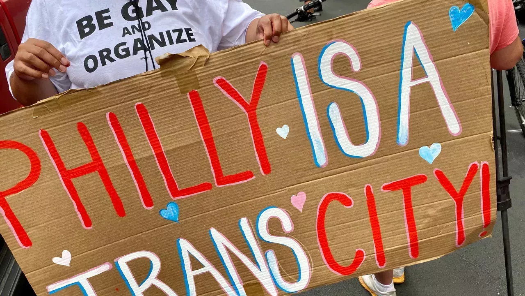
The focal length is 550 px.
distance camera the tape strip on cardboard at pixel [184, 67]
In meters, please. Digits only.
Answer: 1.015
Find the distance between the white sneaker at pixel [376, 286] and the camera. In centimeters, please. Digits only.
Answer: 159.1
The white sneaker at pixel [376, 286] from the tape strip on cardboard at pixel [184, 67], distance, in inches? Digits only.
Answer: 36.3
